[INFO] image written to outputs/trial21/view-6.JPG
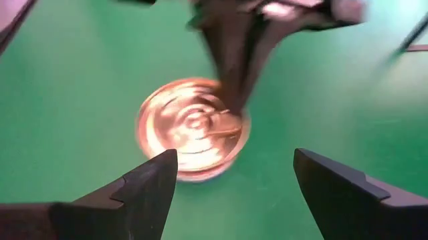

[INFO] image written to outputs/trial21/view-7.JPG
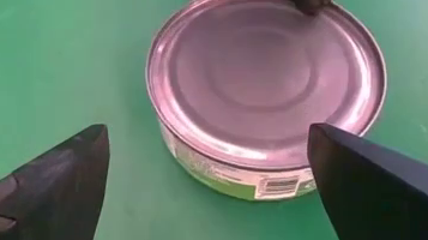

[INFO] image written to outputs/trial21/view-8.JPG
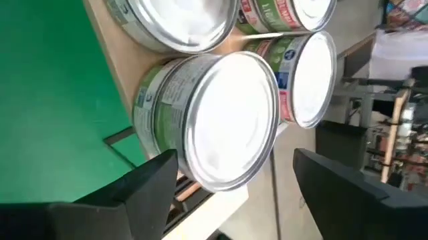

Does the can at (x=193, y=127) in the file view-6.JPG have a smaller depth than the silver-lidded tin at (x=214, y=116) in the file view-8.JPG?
no
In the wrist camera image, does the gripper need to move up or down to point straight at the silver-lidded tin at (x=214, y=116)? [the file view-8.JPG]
up
